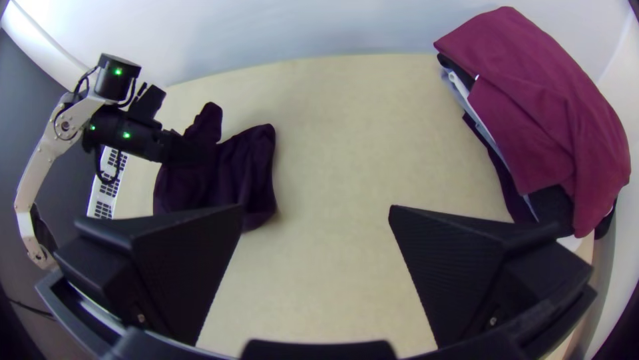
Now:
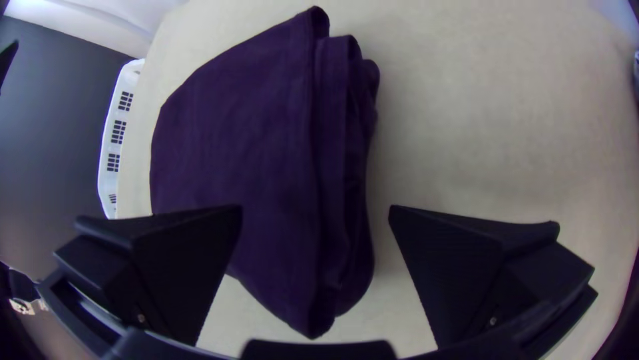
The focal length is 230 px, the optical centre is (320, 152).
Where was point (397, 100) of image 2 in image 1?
[285, 141]
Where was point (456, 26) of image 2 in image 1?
[314, 102]
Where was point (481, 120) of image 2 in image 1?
[321, 142]
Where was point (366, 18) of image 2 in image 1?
[275, 105]
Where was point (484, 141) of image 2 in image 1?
[323, 150]
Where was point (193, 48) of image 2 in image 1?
[184, 120]
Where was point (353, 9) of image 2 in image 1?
[270, 101]
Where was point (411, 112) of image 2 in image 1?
[290, 145]
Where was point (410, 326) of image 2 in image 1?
[303, 250]
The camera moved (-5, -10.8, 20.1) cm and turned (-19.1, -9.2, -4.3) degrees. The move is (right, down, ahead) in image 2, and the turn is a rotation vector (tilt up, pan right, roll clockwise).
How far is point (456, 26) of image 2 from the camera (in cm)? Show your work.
Match in image 1: (314, 102)
Lens distortion: too large to triangulate
Estimated depth ≈ 14.1 cm
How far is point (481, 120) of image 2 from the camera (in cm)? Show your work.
Match in image 1: (321, 142)
Lens distortion: too large to triangulate
Estimated depth ≈ 13.1 cm
